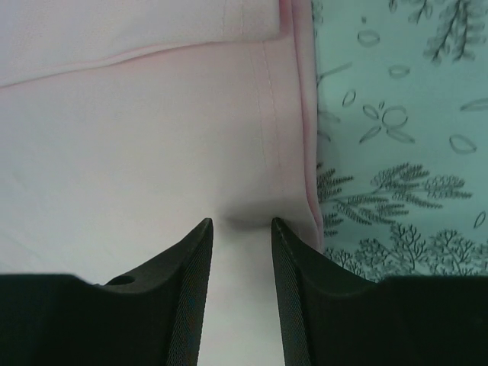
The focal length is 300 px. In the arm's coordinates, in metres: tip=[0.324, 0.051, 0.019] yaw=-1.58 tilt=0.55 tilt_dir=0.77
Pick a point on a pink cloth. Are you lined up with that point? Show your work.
Pink cloth: at (120, 152)
Where the gripper would land: (247, 216)
Gap right in the image ≈ -0.080 m
Gap up in the image ≈ 0.022 m
Image right, in the arm's axes = (cos(yaw), sin(yaw)) = (cos(-1.58), sin(-1.58)) = (-0.009, -1.000)
Image up, in the arm's axes = (-sin(yaw), cos(yaw)) = (1.000, -0.009)
Move = gap right × image right + gap up × image up = -0.080 × (-0.009, -1.000) + 0.022 × (1.000, -0.009) = (0.023, 0.080) m
Target = tip + move = (0.324, 0.051) + (0.023, 0.080) = (0.347, 0.131) m
Length of the move = √(0.023² + 0.080²) = 0.083 m
Lined up (within 0.02 m)? 0.083 ≥ 0.02, so no
